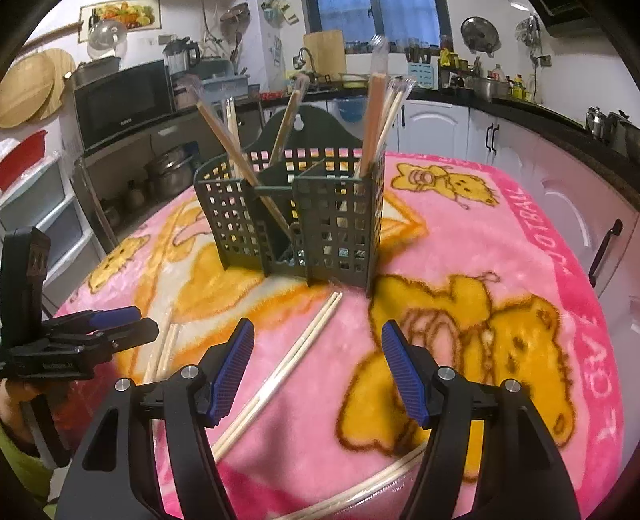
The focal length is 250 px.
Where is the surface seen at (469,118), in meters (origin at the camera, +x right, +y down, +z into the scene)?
(0.822, -0.781, 0.965)

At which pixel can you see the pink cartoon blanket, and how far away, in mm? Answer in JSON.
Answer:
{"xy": [500, 248], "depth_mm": 243}

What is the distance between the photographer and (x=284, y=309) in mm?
220

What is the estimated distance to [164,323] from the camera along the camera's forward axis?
21.9cm

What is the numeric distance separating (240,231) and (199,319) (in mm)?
98

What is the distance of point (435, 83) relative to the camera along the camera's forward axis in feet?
4.083

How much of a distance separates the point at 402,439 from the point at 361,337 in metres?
0.090

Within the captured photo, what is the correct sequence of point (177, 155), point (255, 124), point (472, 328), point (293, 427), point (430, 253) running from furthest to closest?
1. point (255, 124)
2. point (177, 155)
3. point (430, 253)
4. point (472, 328)
5. point (293, 427)

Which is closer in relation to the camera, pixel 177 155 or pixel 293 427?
pixel 293 427

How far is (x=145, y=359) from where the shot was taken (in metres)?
0.183

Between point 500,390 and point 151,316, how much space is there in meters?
0.305

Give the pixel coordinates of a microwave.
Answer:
(124, 104)

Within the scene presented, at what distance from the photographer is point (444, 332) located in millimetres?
179

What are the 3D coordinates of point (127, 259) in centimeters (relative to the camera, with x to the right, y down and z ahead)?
(-33.3, -0.6, 33.5)

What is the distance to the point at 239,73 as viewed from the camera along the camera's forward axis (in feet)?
4.557

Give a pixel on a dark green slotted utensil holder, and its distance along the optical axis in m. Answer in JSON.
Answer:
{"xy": [296, 224], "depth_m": 0.207}

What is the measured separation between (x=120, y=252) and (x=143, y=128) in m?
0.651

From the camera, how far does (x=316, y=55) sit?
1.385 m

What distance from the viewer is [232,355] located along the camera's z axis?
0.091 m

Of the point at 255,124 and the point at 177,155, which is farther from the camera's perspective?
the point at 255,124
